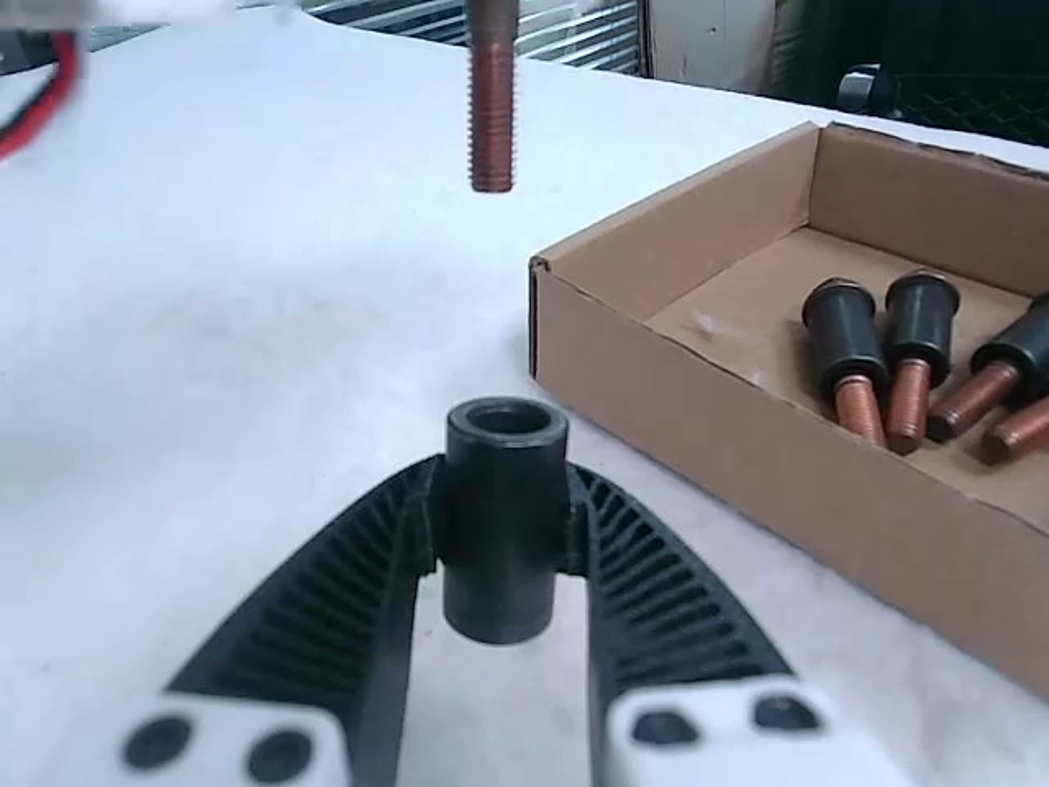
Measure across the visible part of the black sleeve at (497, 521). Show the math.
Real size ≈ 2.6 cm
Edge pixels: (431, 521), (587, 521)
Apparent size = 587 − 431 = 156 px
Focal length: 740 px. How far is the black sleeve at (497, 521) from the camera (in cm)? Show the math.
Depth = focal length × real size / apparent size = 740 × 2.6 / 156 = 12.3 cm
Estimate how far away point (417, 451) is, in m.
0.216
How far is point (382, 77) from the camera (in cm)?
55.9
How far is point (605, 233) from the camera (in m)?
0.219
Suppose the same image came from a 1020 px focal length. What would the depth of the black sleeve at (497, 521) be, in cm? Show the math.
Depth = focal length × real size / apparent size = 1020 × 2.6 / 156 = 17.0 cm
